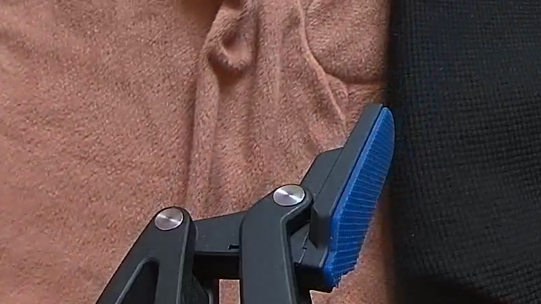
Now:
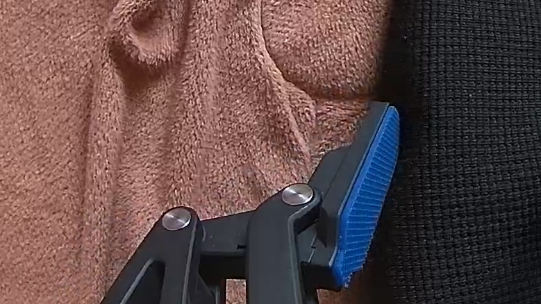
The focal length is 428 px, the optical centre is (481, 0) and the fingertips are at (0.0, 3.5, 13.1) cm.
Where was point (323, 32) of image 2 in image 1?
[348, 39]
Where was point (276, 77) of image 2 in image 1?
[319, 70]
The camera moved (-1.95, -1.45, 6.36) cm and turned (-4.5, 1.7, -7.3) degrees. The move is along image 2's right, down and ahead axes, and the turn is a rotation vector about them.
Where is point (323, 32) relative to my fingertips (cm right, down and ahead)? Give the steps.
Match in image 1: (348, 39)
Lens distortion: small
Corrected for the turn = (348, 39) rotated by (4.5, -1.7, 7.3) degrees = (333, -13)
Parallax in y = -13 - 32 = -45 px
Pixels from centre = -13 - 0 = -13 px
Depth = (focal length · move down - pixels from centre · move ahead) / parallax = (428 · (-1.45) - (-13) · 6.36) / (-45) = (-620.6 - (-82.68)) / (-45) = -537.92 / (-45) = 12.0 cm
Right of the camera ≈ -4.6 cm
Down from the camera ≈ 0.9 cm
From the fingertips = (right, down, depth) - fingertips = (-4.6, 0.9, 12.0) - (0.0, 3.5, 13.1) = (-4.6, -2.6, -1.1) cm
Is that point where the fingertips would close? no
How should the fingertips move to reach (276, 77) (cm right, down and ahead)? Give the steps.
Match in image 1: (319, 70)
Lens distortion: significant, but it mostly cancels in the depth
Corrected for the turn = (319, 70) rotated by (4.5, -1.7, 7.3) degrees = (300, 15)
Parallax in y = 15 - 77 = -62 px
Pixels from centre = 15 - 0 = 15 px
Depth = (focal length · move down - pixels from centre · move ahead) / parallax = (428 · (-1.45) - 15 · 6.36) / (-62) = (-620.6 - 95.4) / (-62) = -716 / (-62) = 11.5 cm
Right of the camera ≈ -6.1 cm
Down from the camera ≈ 2.3 cm
From the fingertips = (right, down, depth) - fingertips = (-6.1, 2.3, 11.5) - (0.0, 3.5, 13.1) = (-6.1, -1.2, -1.6) cm
Is that point where the fingertips would close? no
